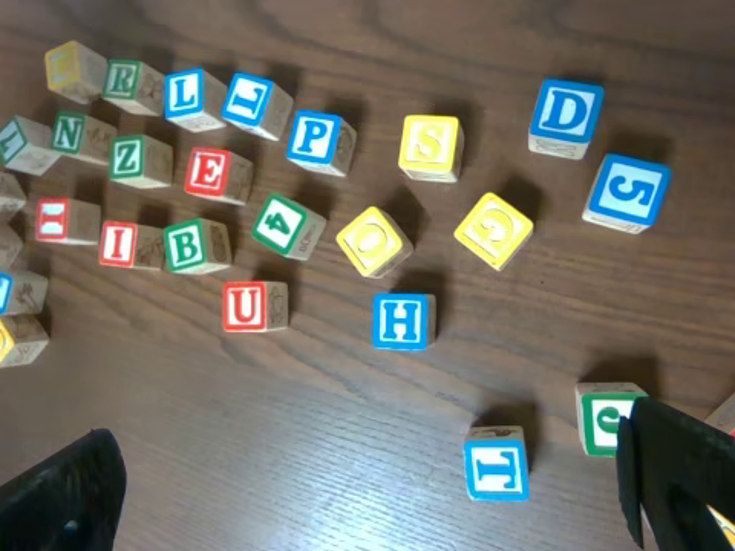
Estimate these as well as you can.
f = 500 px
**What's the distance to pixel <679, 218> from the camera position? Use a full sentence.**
Pixel <679, 218> appears at a camera distance of 10.3in.

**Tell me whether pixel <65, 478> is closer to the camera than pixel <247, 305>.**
Yep

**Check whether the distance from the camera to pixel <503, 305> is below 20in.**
Yep

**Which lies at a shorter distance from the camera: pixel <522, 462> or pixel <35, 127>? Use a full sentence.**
Comparing pixel <522, 462> and pixel <35, 127>, the smaller distance from the camera belongs to pixel <522, 462>.

